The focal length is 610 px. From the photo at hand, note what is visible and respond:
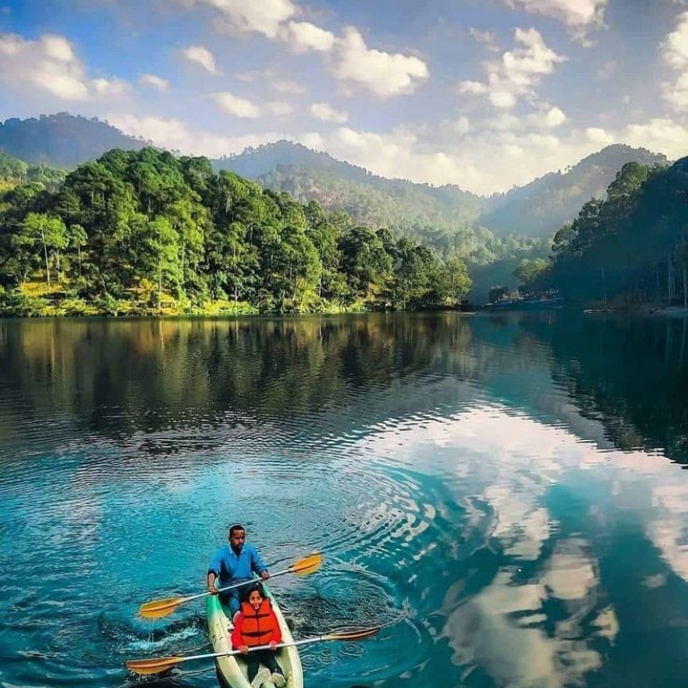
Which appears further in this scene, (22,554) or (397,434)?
(397,434)

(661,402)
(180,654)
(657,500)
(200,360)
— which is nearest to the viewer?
(180,654)

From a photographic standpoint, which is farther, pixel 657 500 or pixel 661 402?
pixel 661 402

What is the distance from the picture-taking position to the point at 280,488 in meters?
18.1

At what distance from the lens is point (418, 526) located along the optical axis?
15.4 meters

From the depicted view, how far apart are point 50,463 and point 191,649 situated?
12495mm

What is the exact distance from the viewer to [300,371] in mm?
40844

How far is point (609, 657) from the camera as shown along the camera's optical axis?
32.6 feet

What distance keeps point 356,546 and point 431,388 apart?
72.6 ft

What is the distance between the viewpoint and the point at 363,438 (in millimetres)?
23844

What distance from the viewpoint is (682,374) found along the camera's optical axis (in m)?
39.4

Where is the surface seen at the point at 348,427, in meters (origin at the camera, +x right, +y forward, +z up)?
(0.21, 25.59, -3.54)

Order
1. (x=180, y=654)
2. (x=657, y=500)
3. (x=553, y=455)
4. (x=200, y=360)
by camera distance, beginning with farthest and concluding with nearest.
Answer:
(x=200, y=360) → (x=553, y=455) → (x=657, y=500) → (x=180, y=654)

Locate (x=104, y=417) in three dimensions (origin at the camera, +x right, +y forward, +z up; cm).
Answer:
(-1071, 2705, -326)

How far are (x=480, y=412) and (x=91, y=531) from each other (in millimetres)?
19181

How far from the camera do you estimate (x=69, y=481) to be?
1855cm

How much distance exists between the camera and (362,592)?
1199 centimetres

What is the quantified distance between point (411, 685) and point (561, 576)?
16.3ft

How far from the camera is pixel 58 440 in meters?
23.1

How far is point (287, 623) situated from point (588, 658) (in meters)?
5.02

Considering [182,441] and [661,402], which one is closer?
[182,441]

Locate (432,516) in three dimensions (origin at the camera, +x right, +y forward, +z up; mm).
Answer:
(2353, 16141, -4599)

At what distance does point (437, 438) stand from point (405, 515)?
8174mm
